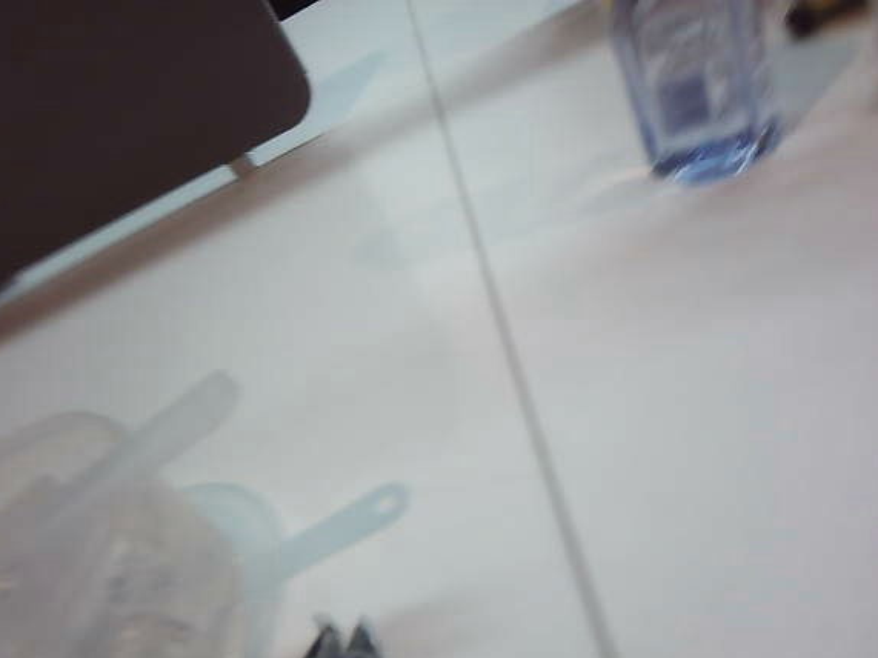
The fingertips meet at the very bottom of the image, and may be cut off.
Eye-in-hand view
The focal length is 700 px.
how far left-right is the blue bottle at (694, 86) relative to the hand
(in centimeters) Use a full sentence.

Measured sideways from the fingers, the position of the blue bottle at (694, 86) is 13.0 cm to the right.

Suppose you drive the end effector forward by 70 cm. Would you still come up short of the blue bottle at (694, 86)? Reply YES or NO.

NO.

